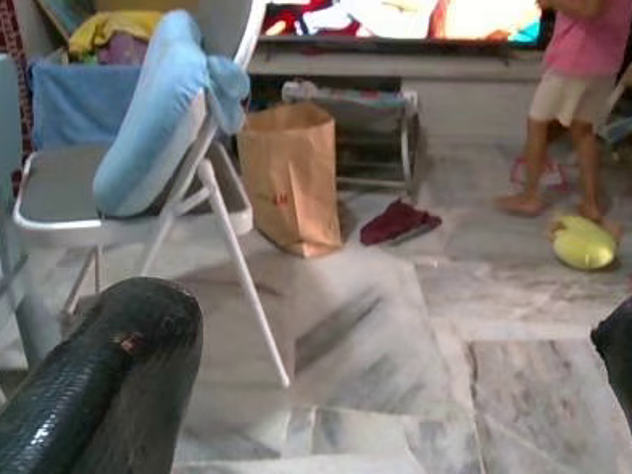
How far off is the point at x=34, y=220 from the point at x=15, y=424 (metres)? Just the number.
1.098

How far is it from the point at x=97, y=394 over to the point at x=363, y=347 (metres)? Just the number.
1.391

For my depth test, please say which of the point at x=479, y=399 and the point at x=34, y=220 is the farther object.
point at x=479, y=399

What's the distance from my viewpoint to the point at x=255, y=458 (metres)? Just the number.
1.159

